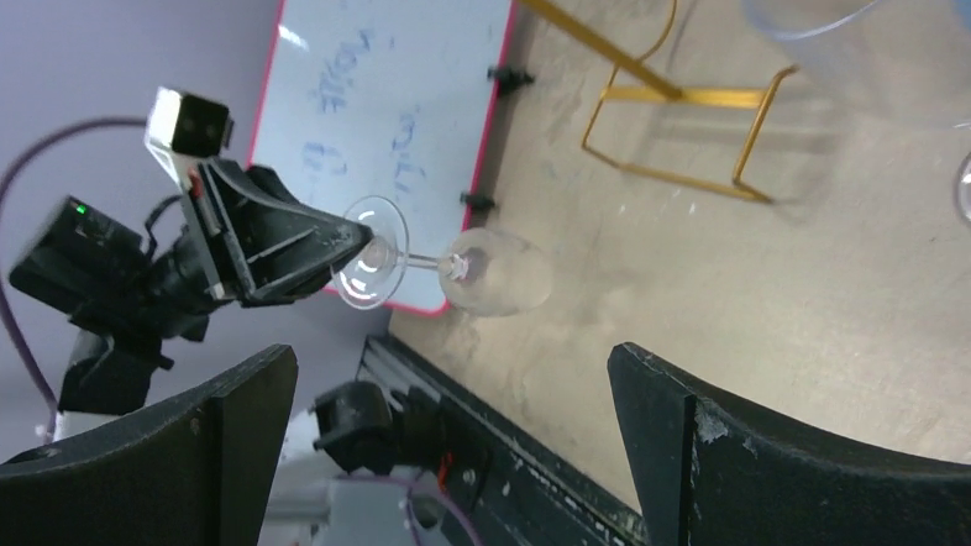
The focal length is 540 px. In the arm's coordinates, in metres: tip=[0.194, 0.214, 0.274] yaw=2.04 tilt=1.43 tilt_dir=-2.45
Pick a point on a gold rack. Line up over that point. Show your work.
Gold rack: pixel (660, 92)
Going straight down, the gripper lands at: (880, 433)
Gap right in the picture ≈ -0.043 m
Gap up in the picture ≈ 0.237 m
Picture right, in the arm's axes = (cos(yaw), sin(yaw)) = (cos(2.04), sin(2.04)) = (-0.452, 0.892)
Picture up, in the arm's axes = (-sin(yaw), cos(yaw)) = (-0.892, -0.452)
Move = gap right * picture right + gap up * picture up = -0.043 * (-0.452, 0.892) + 0.237 * (-0.892, -0.452) = (-0.192, -0.145) m
New position = tip + move = (0.194, 0.214) + (-0.192, -0.145) = (0.002, 0.069) m
Length of the move = sqrt((-0.192)^2 + (-0.145)^2) = 0.241 m
Lined up before moving (within 0.02 m)? 0.241 >= 0.02, so no
